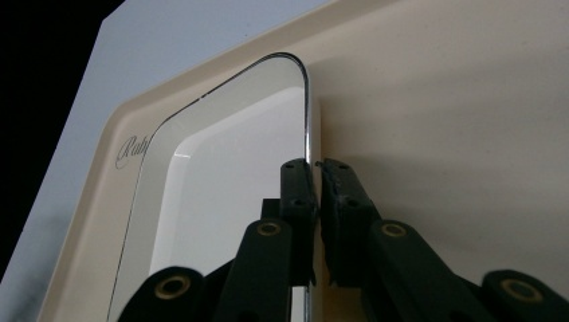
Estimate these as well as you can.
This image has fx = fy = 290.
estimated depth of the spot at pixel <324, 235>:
8.5 cm
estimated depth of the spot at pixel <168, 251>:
19.3 cm
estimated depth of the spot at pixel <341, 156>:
13.2 cm
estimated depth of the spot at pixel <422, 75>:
11.9 cm
